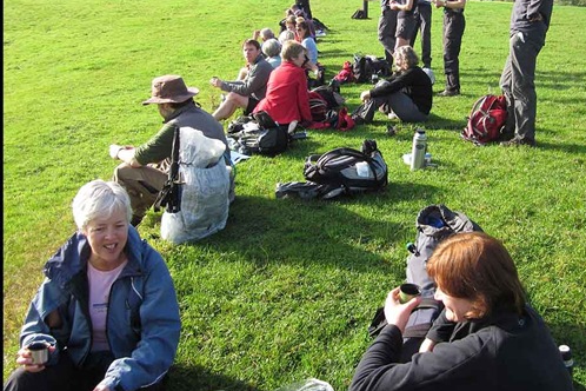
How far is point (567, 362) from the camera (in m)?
2.91
